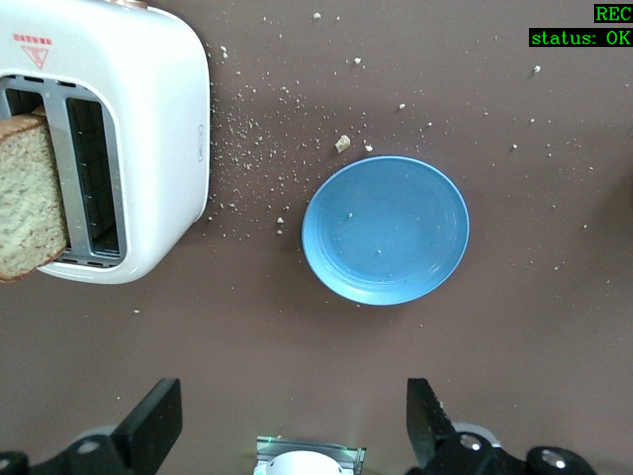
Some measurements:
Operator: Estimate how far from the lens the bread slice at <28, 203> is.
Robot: 0.280m, roughly.
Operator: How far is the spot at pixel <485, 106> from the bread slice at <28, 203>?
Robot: 0.429m or so.
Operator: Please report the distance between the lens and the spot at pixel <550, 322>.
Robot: 0.537m from the camera.
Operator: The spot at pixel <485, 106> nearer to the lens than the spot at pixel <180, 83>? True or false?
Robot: False
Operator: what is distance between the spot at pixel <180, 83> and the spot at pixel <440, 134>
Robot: Roughly 0.272m in a straight line.
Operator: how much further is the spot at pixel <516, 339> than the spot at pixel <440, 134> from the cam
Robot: That's about 0.130m.
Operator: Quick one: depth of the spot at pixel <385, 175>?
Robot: Maybe 0.437m.
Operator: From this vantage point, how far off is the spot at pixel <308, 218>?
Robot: Looks like 0.450m.
